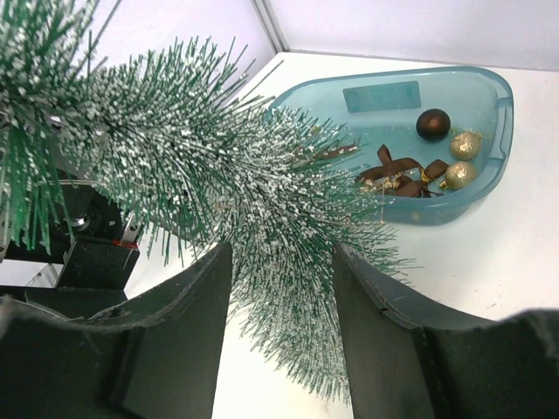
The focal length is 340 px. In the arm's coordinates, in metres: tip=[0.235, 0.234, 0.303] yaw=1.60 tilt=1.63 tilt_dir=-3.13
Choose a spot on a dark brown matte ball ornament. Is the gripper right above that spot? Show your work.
Dark brown matte ball ornament: pixel (433, 122)
Spot straight below the gripper: (392, 404)
Error right in the picture ~ 0.142 m
Error up in the picture ~ 0.348 m
Picture right, in the arm's axes = (cos(yaw), sin(yaw)) = (cos(1.60), sin(1.60)) = (-0.029, 1.000)
Picture up, in the arm's axes = (-sin(yaw), cos(yaw)) = (-1.000, -0.029)
Move = error right * picture right + error up * picture up = 0.142 * (-0.029, 1.000) + 0.348 * (-1.000, -0.029) = (-0.352, 0.132) m
New position = tip + move = (0.235, 0.234) + (-0.352, 0.132) = (-0.117, 0.366) m
Length of the move = sqrt((-0.352)**2 + 0.132**2) = 0.376 m
Lined up (within 0.02 m)? 0.376 >= 0.02, so no
